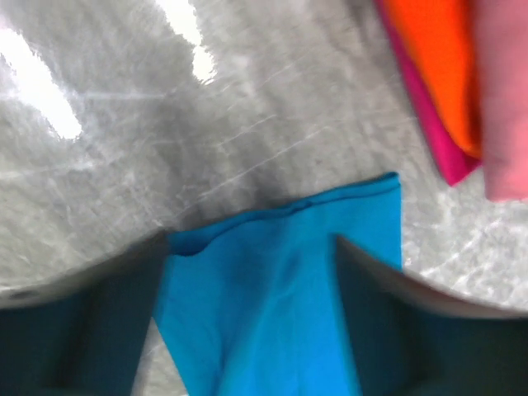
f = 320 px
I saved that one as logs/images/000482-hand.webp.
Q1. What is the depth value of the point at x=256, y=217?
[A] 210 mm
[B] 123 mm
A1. [A]

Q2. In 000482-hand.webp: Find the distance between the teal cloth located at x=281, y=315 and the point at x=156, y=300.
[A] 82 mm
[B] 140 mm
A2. [B]

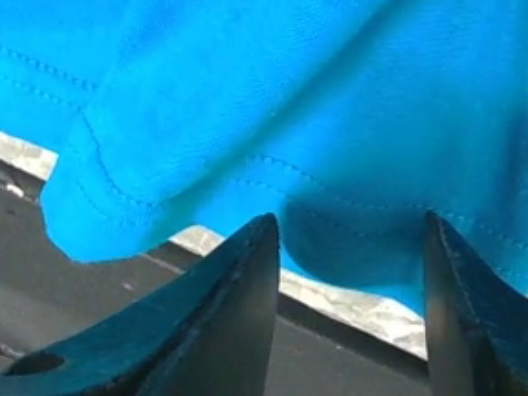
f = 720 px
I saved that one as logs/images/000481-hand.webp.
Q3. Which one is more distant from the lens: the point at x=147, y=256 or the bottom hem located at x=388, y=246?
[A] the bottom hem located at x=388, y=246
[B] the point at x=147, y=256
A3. [B]

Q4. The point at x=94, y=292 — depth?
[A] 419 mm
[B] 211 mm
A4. [B]

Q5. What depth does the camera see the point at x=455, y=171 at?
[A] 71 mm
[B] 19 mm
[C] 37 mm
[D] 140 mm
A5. [D]

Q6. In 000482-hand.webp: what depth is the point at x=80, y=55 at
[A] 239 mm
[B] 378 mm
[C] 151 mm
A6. [C]

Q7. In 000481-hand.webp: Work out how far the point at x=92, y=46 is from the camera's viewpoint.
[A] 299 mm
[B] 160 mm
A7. [B]

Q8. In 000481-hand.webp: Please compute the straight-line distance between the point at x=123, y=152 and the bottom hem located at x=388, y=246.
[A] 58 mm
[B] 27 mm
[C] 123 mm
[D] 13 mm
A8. [A]

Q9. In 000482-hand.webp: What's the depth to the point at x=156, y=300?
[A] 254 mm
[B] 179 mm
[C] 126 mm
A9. [C]

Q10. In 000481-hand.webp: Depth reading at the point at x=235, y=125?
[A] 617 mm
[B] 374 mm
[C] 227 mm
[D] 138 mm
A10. [D]

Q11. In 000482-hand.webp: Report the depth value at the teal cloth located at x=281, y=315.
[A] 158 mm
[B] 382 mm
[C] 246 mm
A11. [C]

